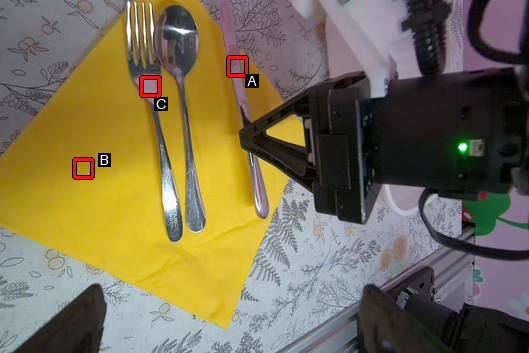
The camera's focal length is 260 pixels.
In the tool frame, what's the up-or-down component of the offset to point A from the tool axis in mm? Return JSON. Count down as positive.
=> {"down_mm": -45}
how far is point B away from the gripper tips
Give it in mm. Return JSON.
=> {"result_mm": 134}
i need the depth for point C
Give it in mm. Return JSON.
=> {"result_mm": 194}
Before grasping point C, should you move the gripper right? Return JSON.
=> {"result": false}
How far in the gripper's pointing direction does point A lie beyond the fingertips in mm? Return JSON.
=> {"result_mm": 178}
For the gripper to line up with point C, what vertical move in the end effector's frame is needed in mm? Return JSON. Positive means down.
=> {"down_mm": -40}
